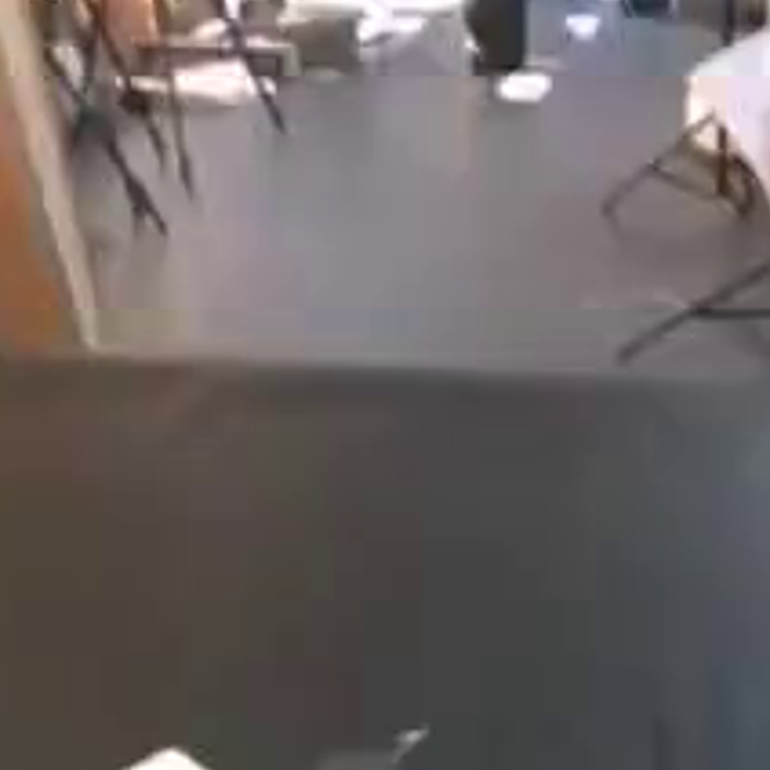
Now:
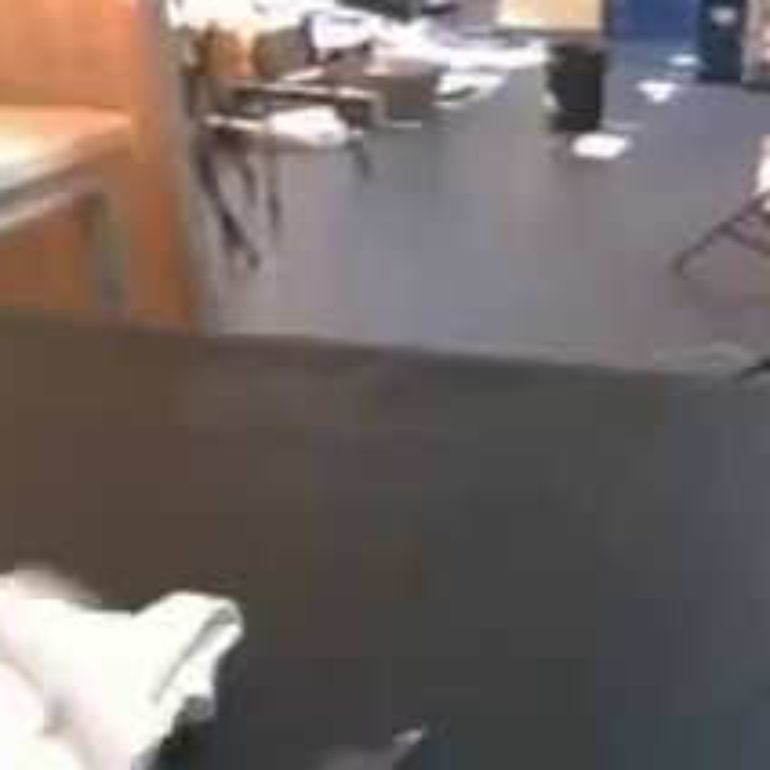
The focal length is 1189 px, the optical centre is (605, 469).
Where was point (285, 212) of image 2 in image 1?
[196, 174]
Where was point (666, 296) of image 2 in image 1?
[596, 241]
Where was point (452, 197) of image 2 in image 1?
[372, 151]
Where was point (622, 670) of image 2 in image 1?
out of view
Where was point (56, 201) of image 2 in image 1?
out of view
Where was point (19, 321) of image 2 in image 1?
out of view
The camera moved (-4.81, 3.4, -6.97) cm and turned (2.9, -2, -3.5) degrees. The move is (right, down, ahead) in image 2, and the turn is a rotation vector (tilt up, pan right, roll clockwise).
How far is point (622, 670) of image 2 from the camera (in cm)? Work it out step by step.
In image 1: out of view, so can't triangulate
Depth: about 40.8 cm
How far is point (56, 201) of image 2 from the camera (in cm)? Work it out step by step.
In image 1: out of view, so can't triangulate
Depth: about 117.4 cm
